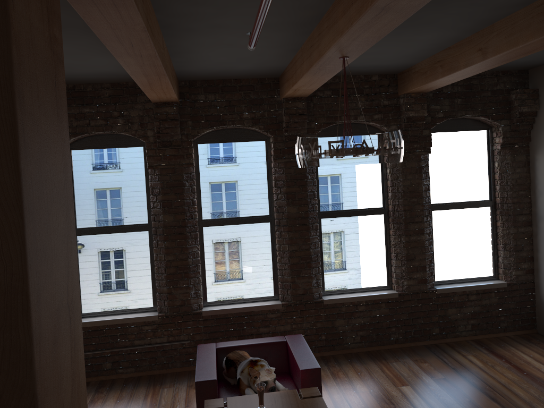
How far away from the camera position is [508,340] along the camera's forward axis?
19.3ft

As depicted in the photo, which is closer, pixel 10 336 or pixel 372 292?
pixel 10 336

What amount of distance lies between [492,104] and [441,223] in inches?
64.0

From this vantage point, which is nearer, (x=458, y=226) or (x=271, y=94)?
(x=271, y=94)

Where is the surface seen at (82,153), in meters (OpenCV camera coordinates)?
(-2.23, -0.34, 5.53)

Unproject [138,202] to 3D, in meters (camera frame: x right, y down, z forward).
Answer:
(-1.59, 0.24, 5.63)

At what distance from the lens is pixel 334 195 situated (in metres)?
5.94

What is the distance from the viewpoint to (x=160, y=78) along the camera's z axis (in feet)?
12.9

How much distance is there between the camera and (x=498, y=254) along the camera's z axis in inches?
243

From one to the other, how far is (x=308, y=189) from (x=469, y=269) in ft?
7.98

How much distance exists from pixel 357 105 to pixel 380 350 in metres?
3.03

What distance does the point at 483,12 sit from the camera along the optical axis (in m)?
3.50

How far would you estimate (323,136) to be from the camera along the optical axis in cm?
325

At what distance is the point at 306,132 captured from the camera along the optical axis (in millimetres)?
5633

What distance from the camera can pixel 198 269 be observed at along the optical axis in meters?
5.60

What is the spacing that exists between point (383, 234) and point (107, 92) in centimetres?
376

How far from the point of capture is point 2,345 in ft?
2.47

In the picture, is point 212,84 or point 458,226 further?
point 458,226

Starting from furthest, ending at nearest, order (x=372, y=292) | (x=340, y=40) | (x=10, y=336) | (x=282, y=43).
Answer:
(x=372, y=292), (x=282, y=43), (x=340, y=40), (x=10, y=336)

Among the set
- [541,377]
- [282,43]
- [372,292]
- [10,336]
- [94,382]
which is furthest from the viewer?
[372,292]

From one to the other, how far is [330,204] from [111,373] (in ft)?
10.7

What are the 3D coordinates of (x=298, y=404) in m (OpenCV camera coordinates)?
(0.20, 1.66, 3.51)

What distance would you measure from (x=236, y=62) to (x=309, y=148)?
1779mm
